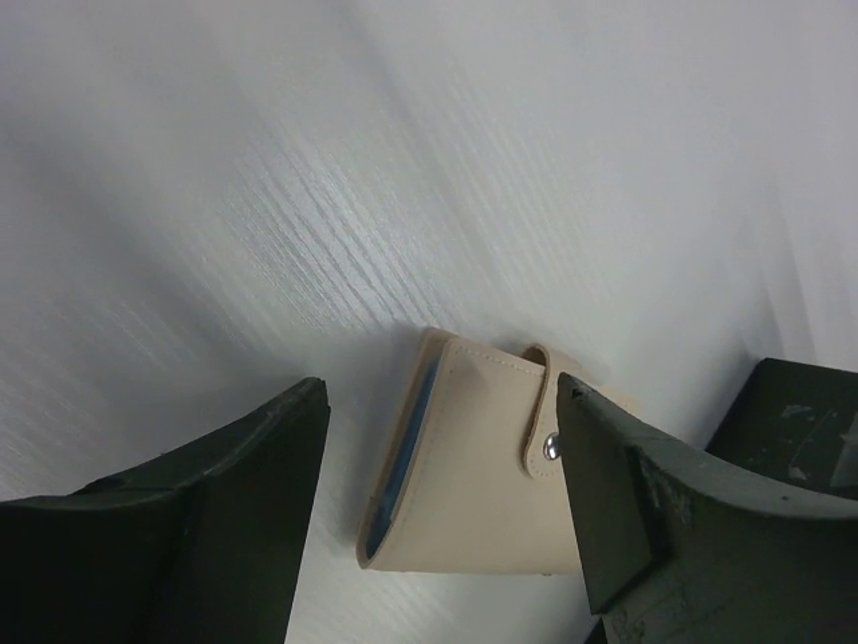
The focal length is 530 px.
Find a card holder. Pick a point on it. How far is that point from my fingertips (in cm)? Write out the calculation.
Where the fingertips would meet: pixel (439, 390), depth ≈ 14.9 cm
Card holder: pixel (463, 476), depth ≈ 16.5 cm
Ahead = object depth − fingertip depth = 16.5 − 14.9 = 1.6 cm
Right of the fingertips ≈ 0.8 cm
Down from the fingertips ≈ 2.9 cm
Distance = √(ahead² + right² + down²) = √(1.6² + 0.8² + 2.9²) = 3.4 cm
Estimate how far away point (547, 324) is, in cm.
20.0
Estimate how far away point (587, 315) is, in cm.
21.4
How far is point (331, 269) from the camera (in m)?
0.147
